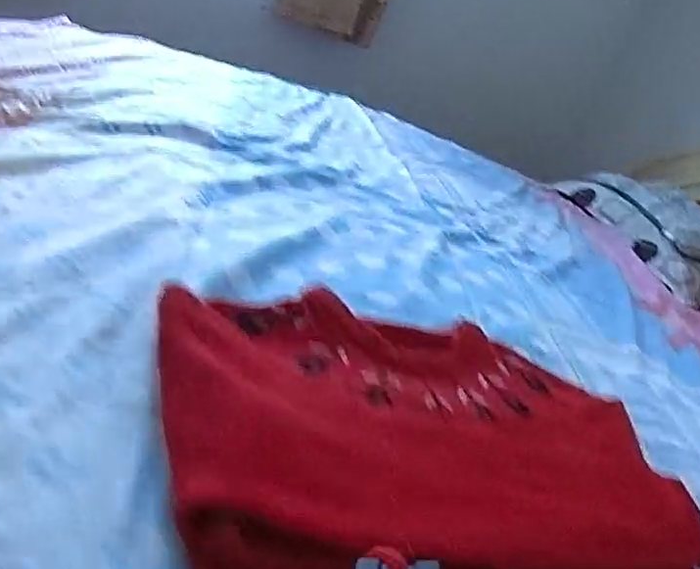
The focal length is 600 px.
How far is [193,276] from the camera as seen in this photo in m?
0.429

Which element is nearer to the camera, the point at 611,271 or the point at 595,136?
the point at 611,271

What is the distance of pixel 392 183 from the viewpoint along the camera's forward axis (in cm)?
89.7

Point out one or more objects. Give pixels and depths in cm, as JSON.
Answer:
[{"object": "red knitted sweater", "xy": [415, 445], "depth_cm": 34.3}]

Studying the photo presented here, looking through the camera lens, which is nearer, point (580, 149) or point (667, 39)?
point (667, 39)

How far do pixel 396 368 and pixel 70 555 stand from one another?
10.70 inches

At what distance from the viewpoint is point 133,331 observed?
1.176ft

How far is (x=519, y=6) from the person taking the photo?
2.092 meters

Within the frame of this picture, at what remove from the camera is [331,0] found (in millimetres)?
1901

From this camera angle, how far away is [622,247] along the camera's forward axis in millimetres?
1246

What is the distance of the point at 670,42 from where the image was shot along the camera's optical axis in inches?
76.16

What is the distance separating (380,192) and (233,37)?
4.902 feet

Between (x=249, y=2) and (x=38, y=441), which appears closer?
(x=38, y=441)

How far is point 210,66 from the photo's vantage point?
3.999 ft

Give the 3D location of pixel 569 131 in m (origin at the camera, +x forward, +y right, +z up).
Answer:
(2.355, 0.887, 0.675)

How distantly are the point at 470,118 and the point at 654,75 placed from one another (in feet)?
2.415

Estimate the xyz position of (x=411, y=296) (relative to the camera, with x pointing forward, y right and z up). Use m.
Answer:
(0.557, 0.057, -0.011)

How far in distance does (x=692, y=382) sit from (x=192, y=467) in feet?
2.328
